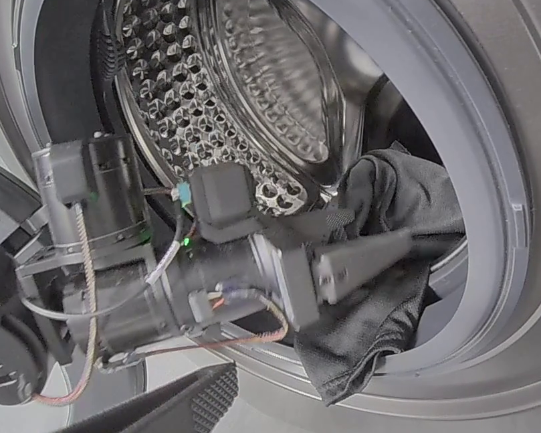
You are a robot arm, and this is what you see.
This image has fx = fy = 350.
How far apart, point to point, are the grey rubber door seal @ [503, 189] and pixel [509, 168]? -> 0.3in.
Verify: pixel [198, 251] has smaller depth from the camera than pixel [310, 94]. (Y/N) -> Y.
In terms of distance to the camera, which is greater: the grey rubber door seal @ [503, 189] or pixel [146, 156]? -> Pixel [146, 156].
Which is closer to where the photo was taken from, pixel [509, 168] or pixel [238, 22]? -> Pixel [509, 168].
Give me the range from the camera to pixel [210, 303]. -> 7.7in.
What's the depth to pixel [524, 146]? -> 3.1in.
